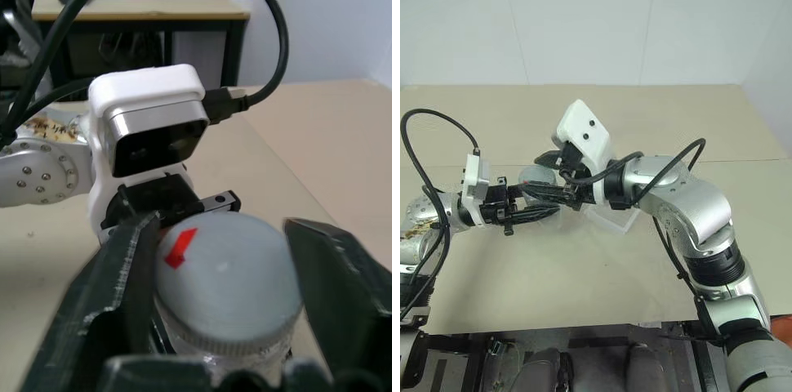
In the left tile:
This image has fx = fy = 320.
<question>Along the viewing direction, how far away is the lid at (x=224, y=274)? Report lengths in centimeters.</question>
<answer>Around 9.7 cm.</answer>
<question>What depth would a depth sensor at the camera report for the spot at (x=266, y=90)? Report lengths in centimeters.</question>
<answer>Around 17.2 cm.</answer>
<question>Tell me the distance from the viewpoint to the spot at (x=169, y=305). Report lengths in centimeters.</question>
<answer>Around 9.4 cm.</answer>
